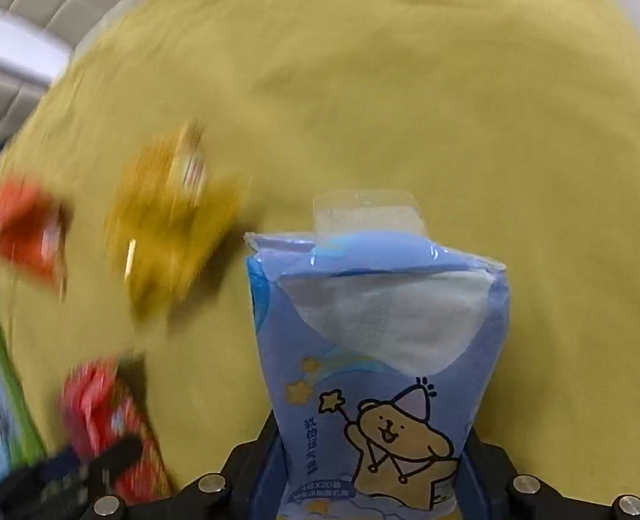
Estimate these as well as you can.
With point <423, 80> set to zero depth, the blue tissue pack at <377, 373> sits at -0.048 metres.
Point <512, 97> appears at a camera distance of 0.119 metres.
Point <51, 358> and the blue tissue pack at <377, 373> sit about 0.258 metres from each other.
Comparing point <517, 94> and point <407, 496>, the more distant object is point <517, 94>.
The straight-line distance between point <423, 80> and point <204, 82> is 0.105 metres.
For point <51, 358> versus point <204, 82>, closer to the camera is point <204, 82>.
